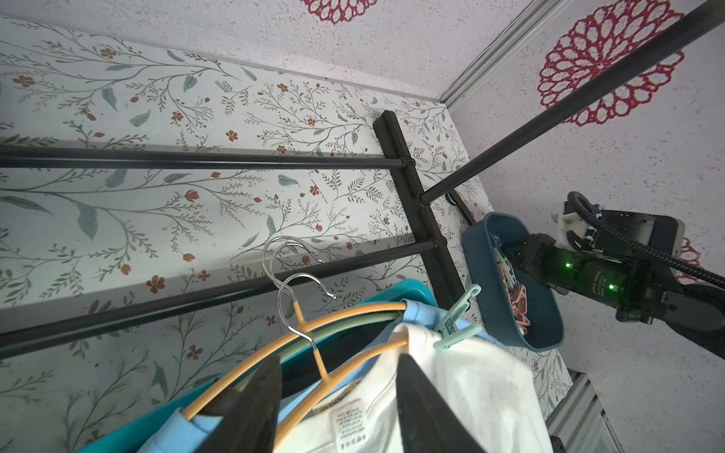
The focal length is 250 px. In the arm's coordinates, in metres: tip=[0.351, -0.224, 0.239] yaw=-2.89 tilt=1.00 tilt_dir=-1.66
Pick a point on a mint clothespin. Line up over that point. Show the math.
Mint clothespin: at (454, 335)
Where the gripper would land: (246, 359)
Error right in the picture ≈ 0.165 m
Error up in the picture ≈ 0.019 m
Picture right, in the arm's axes = (cos(yaw), sin(yaw)) = (cos(-2.89), sin(-2.89)) = (-0.969, -0.249)
Picture up, in the arm's axes = (-sin(yaw), cos(yaw)) = (0.249, -0.969)
Move = error right × picture right + error up × picture up = 0.165 × (-0.969, -0.249) + 0.019 × (0.249, -0.969) = (-0.155, -0.059) m
New position = tip + move = (0.351, -0.224) + (-0.155, -0.059) = (0.196, -0.283) m
Distance to move = √((-0.155)² + (-0.059)²) = 0.166 m
Already lined up (within 0.02 m)? 0.166 ≥ 0.02, so no
